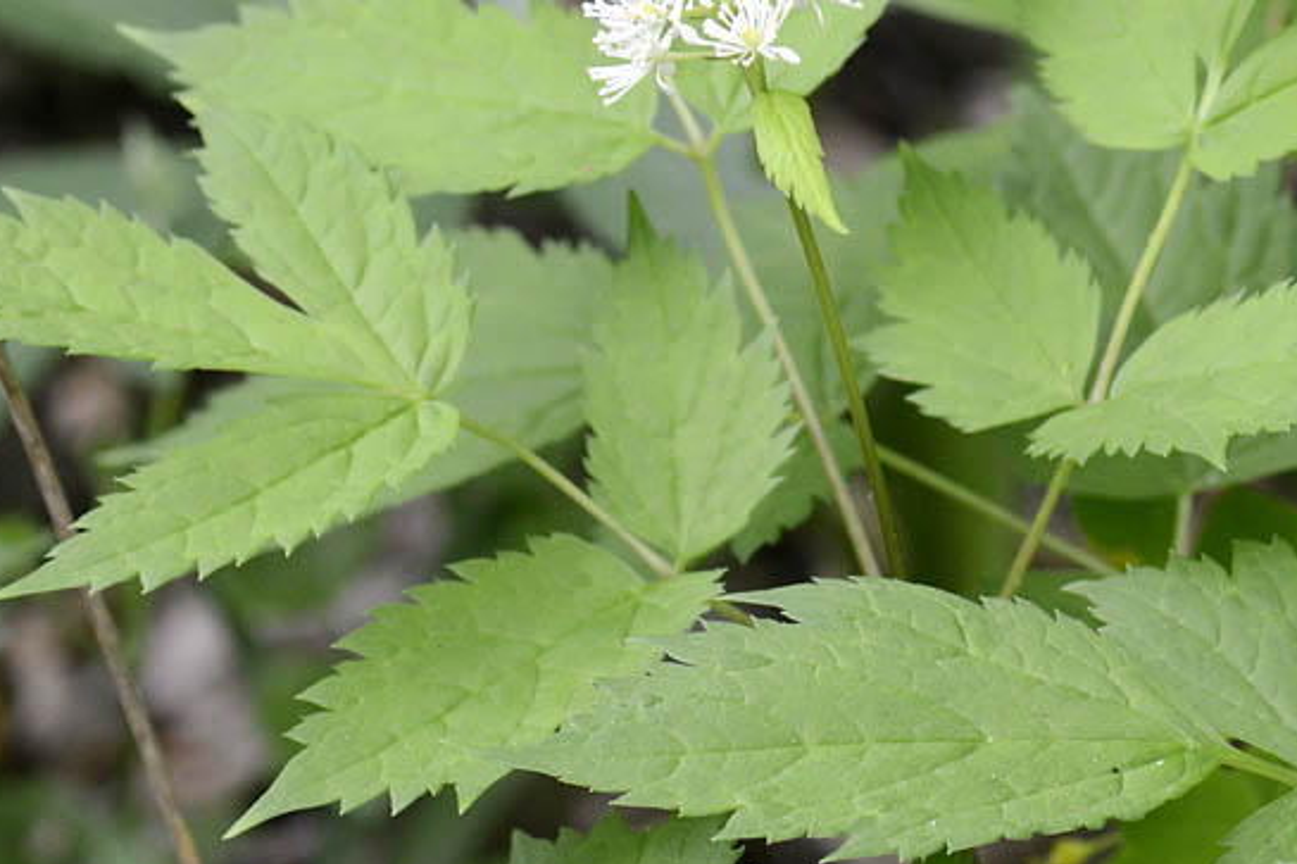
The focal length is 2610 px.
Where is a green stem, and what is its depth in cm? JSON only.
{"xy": [779, 341], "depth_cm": 29.2}
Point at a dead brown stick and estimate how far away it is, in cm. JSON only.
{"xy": [155, 767], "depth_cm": 30.4}
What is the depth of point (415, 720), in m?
0.263
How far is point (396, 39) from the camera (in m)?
0.289
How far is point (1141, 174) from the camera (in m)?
0.326
